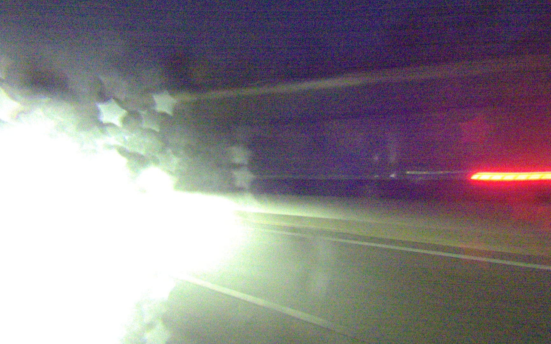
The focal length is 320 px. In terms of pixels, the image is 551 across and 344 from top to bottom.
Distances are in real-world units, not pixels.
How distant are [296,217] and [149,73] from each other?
826 cm

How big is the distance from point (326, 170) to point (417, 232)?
1969 cm

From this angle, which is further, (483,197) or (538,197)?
(483,197)

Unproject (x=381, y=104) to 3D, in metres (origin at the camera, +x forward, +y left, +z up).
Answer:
(21.18, -6.90, 4.27)

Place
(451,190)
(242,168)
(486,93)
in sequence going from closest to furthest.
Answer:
(451,190) < (486,93) < (242,168)

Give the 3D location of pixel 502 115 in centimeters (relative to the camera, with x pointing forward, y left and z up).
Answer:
(1963, -1346, 323)

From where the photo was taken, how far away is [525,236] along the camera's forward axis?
6.26 metres

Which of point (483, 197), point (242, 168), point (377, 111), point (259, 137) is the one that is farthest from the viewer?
point (242, 168)

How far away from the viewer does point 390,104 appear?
21.0 meters

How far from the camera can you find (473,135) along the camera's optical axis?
20611mm

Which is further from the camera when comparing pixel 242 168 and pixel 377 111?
pixel 242 168

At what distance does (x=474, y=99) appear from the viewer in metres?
20.1

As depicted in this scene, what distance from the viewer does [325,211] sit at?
352 inches

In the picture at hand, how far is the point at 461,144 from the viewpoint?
69.0 feet

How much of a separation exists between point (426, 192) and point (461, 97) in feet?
47.5

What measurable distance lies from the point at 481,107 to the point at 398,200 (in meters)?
16.5

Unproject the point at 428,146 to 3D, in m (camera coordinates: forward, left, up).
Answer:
(22.25, -10.37, 1.70)

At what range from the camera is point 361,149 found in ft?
82.4

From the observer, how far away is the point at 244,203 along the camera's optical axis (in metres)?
10.7

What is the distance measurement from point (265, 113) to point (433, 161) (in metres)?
11.9

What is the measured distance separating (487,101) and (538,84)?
2598 millimetres

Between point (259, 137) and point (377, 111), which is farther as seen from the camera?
point (259, 137)

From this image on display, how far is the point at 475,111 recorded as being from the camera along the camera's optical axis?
67.2 ft
